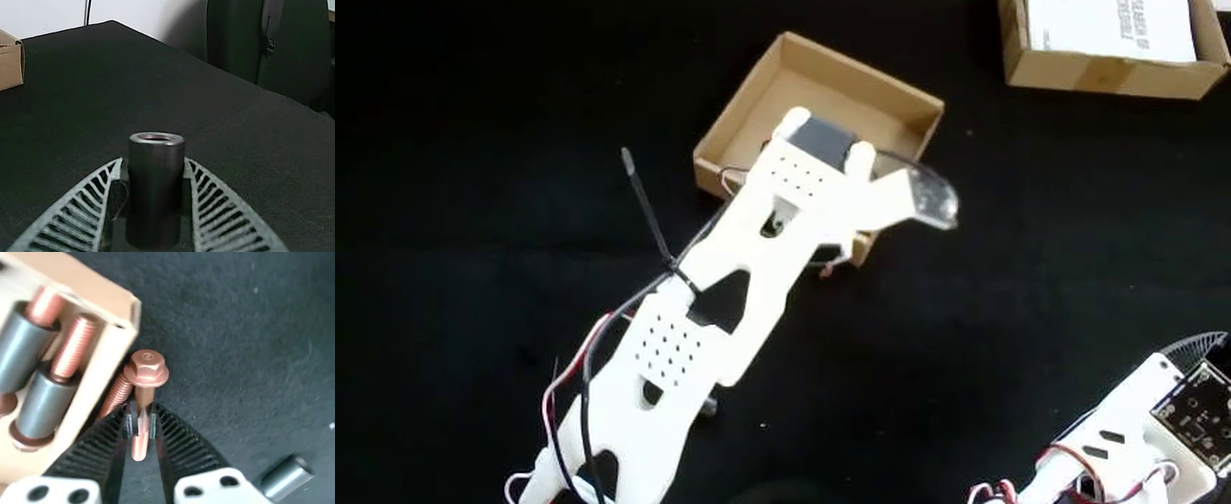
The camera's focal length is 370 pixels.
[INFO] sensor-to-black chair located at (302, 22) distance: 38.0 in
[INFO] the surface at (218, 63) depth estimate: 30.4 in
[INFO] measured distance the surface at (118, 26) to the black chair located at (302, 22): 22.0 in
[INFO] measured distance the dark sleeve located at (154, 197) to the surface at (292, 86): 36.1 in
